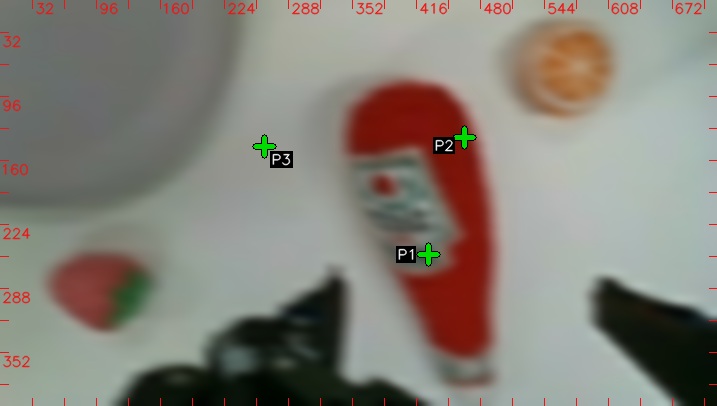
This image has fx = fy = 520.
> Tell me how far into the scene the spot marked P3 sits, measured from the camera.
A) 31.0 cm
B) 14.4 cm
A) 31.0 cm
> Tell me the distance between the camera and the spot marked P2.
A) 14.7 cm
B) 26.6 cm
B) 26.6 cm
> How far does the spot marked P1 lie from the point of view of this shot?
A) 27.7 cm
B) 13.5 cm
A) 27.7 cm
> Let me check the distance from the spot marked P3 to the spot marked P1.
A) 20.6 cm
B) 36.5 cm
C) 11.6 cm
C) 11.6 cm
